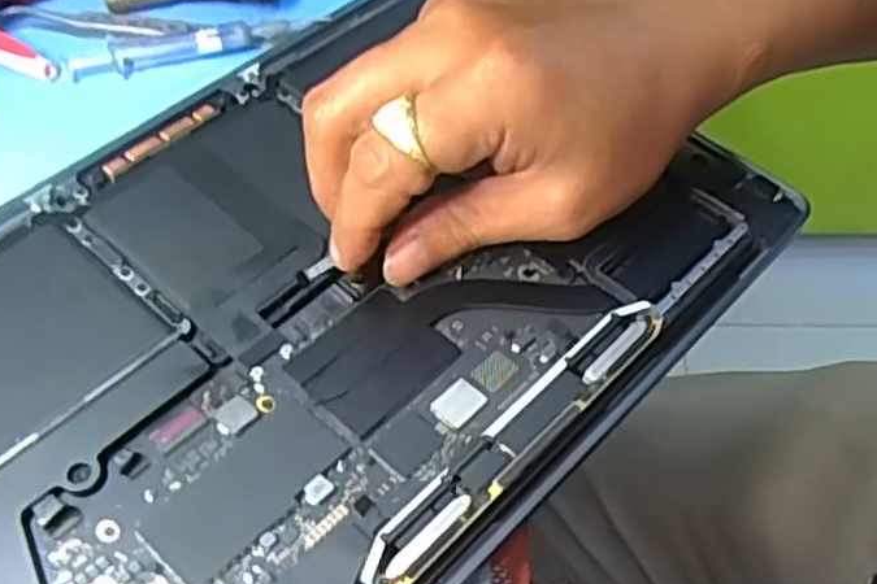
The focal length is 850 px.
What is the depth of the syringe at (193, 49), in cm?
35.5
